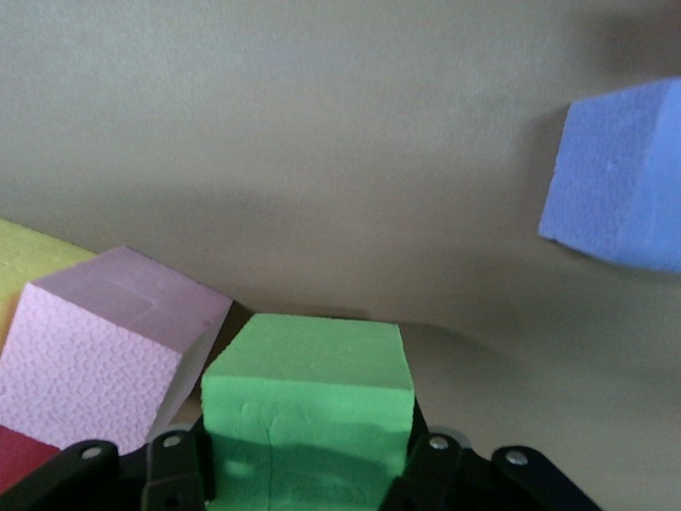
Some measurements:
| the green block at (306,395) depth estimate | 11.4 cm |
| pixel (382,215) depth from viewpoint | 19.2 cm |
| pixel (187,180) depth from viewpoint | 19.0 cm |
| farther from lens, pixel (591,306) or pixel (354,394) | pixel (591,306) |
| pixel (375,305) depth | 20.2 cm |
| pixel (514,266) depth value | 19.7 cm |
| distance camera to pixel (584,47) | 17.3 cm |
